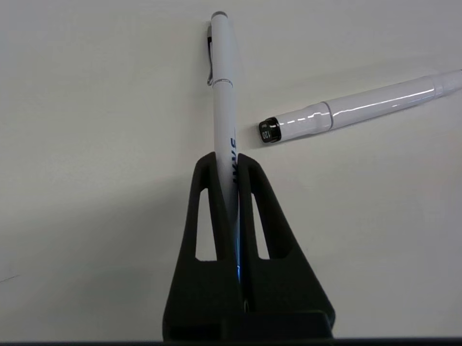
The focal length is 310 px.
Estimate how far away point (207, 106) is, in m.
0.16
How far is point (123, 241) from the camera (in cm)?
14.3
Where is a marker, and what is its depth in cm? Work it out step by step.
Position in the image: (327, 116)
Edges: (361, 93), (368, 118)
Size in the image = sqrt((368 - 361)^2 + (118 - 93)^2) = 26 px
Actual size: about 1.5 cm
Distance = focal length * actual size / size in the image = 310 * 1.5 / 26 = 17.9 cm
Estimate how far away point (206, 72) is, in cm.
16.2
